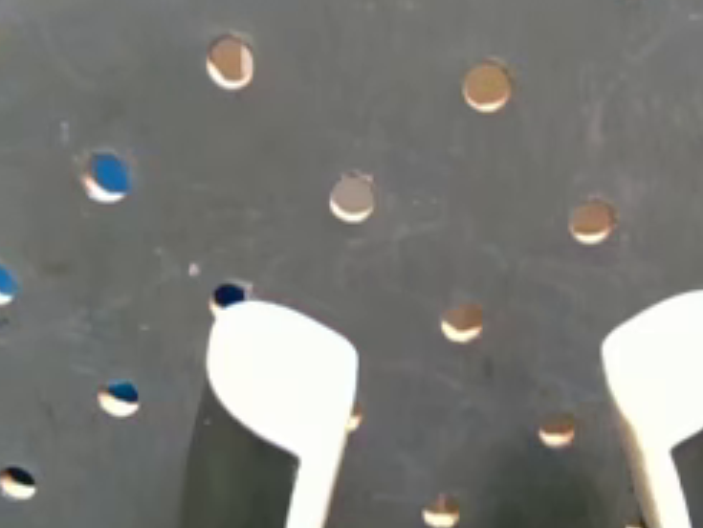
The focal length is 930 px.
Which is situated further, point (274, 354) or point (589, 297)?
point (589, 297)

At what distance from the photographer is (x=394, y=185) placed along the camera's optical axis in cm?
10.0

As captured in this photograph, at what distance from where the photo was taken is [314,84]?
98 millimetres

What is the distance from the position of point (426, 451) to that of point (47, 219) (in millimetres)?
50

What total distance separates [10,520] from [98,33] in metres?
0.06

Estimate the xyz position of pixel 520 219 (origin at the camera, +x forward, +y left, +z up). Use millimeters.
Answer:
(101, -19, 5)

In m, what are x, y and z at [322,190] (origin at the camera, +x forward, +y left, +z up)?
(0.101, 0.003, 0.008)

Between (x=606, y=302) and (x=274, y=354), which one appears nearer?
(x=274, y=354)

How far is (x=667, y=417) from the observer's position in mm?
71

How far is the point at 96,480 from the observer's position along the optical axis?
0.12 meters

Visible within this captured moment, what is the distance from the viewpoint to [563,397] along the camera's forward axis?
0.11m

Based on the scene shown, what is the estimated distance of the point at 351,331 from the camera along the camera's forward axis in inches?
4.19

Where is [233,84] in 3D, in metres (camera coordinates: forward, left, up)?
(0.098, 0.011, 0.018)

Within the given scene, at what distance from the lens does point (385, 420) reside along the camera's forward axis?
11.0 cm

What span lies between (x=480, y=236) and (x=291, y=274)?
0.84 inches

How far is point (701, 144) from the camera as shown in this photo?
96mm

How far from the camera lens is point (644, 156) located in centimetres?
9.7

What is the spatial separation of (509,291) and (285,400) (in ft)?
0.12

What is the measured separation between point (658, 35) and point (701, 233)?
2.2 centimetres

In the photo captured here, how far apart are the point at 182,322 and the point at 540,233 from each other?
0.04m
